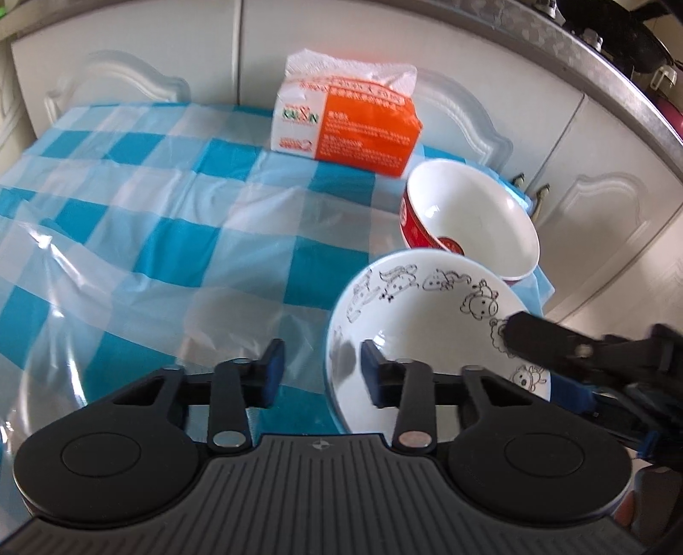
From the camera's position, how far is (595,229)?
406 mm

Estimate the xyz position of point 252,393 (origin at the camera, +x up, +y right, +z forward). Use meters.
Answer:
(-0.038, -0.023, 0.091)

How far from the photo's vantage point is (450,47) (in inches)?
9.55

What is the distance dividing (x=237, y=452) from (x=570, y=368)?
0.319 ft

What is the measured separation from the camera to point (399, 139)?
0.247m

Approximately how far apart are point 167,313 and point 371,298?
120 millimetres

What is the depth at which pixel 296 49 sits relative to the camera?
0.867ft

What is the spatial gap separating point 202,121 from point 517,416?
0.348 meters

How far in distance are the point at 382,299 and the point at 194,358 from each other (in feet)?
0.355

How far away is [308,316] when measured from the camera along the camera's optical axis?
0.190 m

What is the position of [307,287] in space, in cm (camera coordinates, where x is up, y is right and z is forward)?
(-1.1, -1.2, 20.2)

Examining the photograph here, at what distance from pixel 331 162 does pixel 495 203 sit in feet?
0.483

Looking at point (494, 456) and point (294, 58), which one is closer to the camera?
point (494, 456)

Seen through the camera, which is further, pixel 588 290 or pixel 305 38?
pixel 588 290

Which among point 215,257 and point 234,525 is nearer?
point 234,525

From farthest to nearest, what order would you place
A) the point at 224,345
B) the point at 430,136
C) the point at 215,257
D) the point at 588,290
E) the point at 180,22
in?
the point at 588,290 > the point at 430,136 > the point at 180,22 > the point at 215,257 > the point at 224,345

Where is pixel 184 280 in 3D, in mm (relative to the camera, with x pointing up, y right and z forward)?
(-7, -90, 189)

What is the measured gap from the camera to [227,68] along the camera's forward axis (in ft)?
0.930

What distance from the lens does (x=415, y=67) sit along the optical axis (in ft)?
0.824

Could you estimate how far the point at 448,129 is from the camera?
32.1 cm

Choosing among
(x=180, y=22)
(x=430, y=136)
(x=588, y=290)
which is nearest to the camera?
(x=180, y=22)

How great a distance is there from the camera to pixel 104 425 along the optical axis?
2.13 inches

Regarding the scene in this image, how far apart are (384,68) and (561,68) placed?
20.3 centimetres
